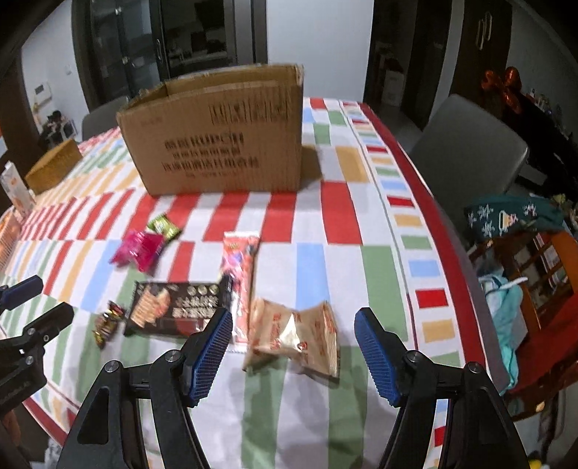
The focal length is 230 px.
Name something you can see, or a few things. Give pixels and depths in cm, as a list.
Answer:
- tan packet (293, 336): 14.6 cm

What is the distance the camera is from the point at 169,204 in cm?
29.9

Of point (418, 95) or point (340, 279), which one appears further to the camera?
point (418, 95)

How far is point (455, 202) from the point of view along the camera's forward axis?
0.546 m

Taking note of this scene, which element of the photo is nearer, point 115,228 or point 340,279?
point 340,279

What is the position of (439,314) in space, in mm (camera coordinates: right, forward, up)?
(156, 188, -81)

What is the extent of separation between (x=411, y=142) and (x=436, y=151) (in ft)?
5.910

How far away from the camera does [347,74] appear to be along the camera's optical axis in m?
1.103

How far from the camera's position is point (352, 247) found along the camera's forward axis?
244 millimetres

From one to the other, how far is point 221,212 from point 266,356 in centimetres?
18.6

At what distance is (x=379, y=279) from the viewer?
218mm

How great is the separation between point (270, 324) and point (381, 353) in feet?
0.328

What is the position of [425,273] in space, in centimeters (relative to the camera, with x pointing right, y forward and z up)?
(15.4, 22.0, -4.2)

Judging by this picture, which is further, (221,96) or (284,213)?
(284,213)

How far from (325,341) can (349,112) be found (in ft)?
1.878

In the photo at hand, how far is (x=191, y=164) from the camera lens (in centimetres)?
26.5

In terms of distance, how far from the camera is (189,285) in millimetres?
193

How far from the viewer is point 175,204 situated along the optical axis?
297mm
